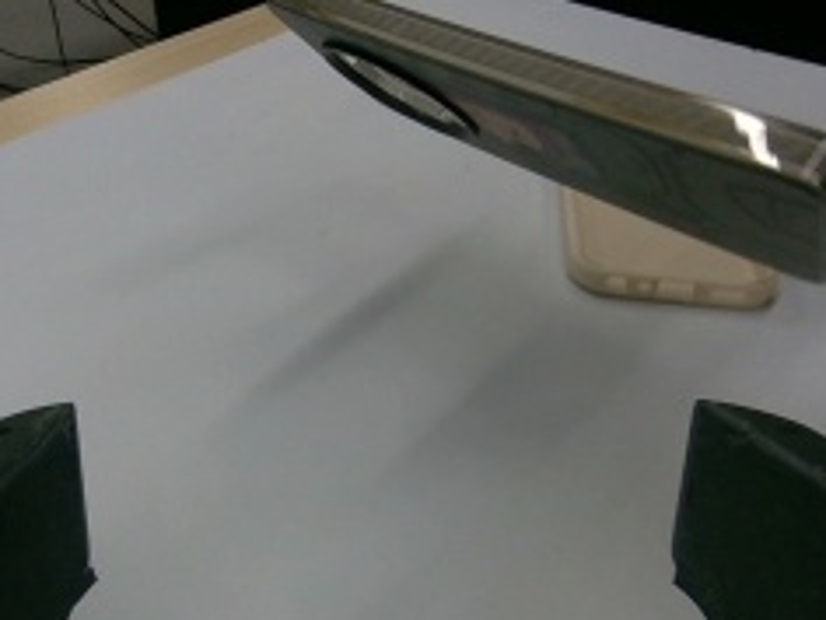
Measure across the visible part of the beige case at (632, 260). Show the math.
Real span ≈ 8.0 cm
Edges: (563, 233), (749, 307)
Span in the image = sqrt((749 - 563)^2 + (307 - 233)^2) = 200 px
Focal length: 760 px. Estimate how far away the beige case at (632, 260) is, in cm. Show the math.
Depth = focal length * real span / span in the image = 760 * 8.0 / 200 = 30.4 cm
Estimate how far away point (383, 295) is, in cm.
31.3
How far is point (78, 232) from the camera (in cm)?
34.7
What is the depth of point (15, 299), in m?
0.313
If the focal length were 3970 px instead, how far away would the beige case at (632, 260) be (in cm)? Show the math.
Depth = focal length * real span / span in the image = 3970 * 8.0 / 200 = 158.8 cm
